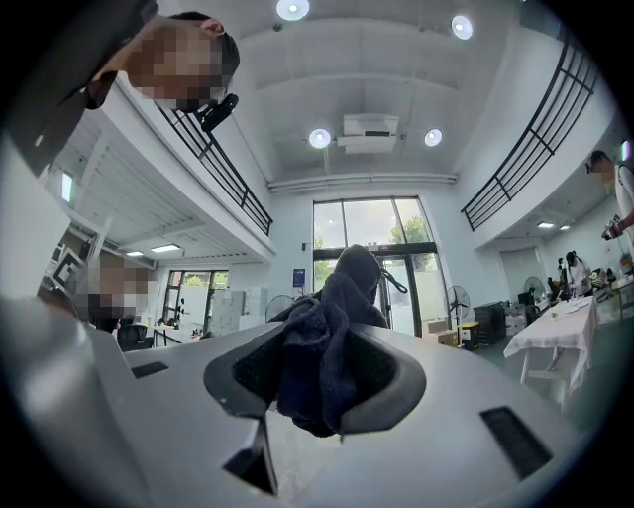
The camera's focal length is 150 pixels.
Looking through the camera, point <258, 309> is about 10 ft away.
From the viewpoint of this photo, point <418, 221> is 13 ft away.
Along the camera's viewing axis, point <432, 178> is 12 ft out.
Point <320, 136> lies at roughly 10 ft from the camera.
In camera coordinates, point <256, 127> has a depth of 10 ft.
